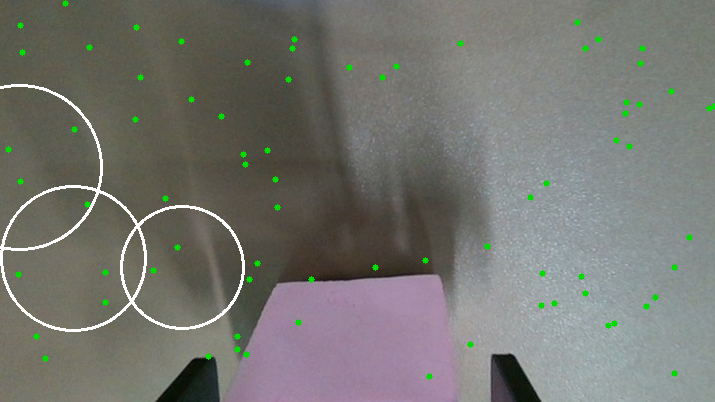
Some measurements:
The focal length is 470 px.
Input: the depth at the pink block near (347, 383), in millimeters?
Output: 128mm
